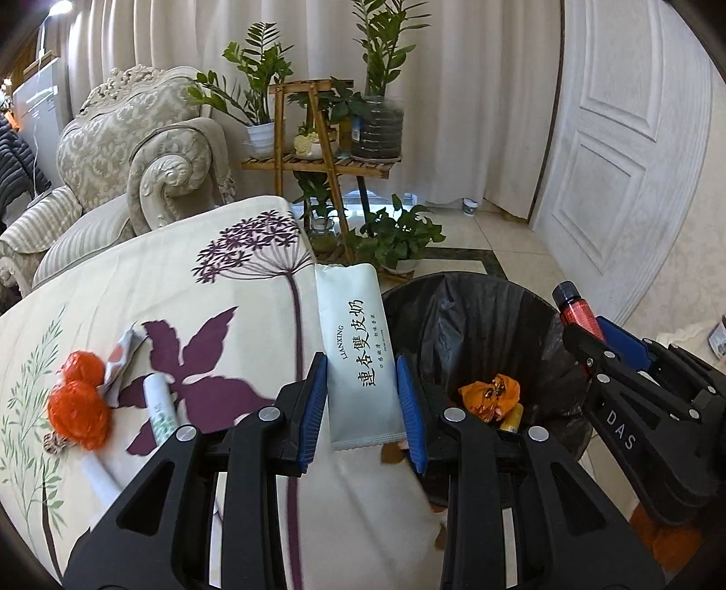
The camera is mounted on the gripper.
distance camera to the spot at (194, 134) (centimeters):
64
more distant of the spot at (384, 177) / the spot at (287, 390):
spot at (384, 177)
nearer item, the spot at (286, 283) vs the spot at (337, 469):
spot at (337, 469)
